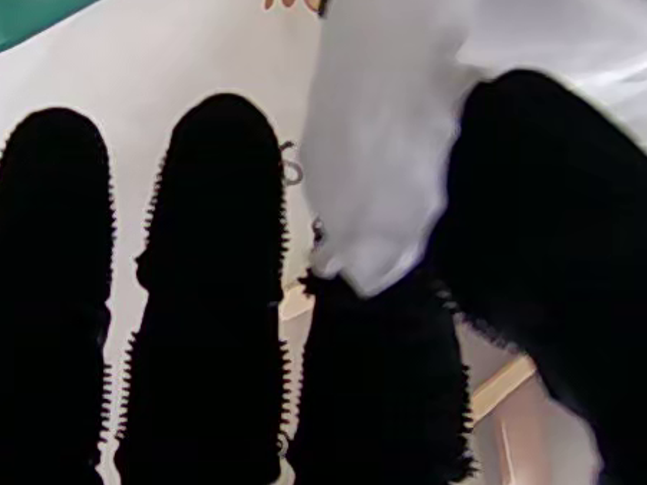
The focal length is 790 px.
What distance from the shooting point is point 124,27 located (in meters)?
0.670

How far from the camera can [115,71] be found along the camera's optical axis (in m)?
0.666

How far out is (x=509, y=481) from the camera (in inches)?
38.56

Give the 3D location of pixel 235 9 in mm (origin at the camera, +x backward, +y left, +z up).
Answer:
(-734, 84, 217)

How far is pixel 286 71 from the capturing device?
768 millimetres

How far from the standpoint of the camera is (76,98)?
2.117 feet

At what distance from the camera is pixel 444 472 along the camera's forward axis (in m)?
0.103

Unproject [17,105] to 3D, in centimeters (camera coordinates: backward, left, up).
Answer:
(-61.4, 25.1, 11.4)

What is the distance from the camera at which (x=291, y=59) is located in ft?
2.526

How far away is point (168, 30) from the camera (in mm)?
695
